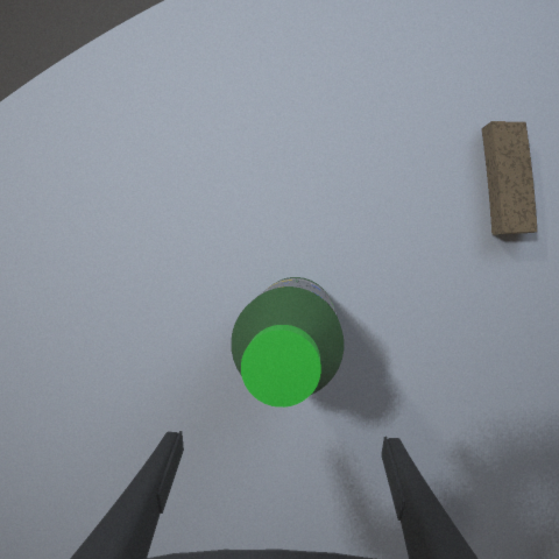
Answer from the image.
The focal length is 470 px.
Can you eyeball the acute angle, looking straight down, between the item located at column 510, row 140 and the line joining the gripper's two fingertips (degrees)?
85

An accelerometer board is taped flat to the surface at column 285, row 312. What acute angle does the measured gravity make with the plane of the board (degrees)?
25

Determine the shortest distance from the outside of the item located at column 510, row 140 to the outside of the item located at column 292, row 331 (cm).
12.3

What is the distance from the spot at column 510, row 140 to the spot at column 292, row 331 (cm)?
21.7

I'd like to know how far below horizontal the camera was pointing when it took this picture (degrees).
85

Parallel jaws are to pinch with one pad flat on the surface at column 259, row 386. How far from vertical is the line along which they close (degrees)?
0

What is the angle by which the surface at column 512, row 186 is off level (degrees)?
0

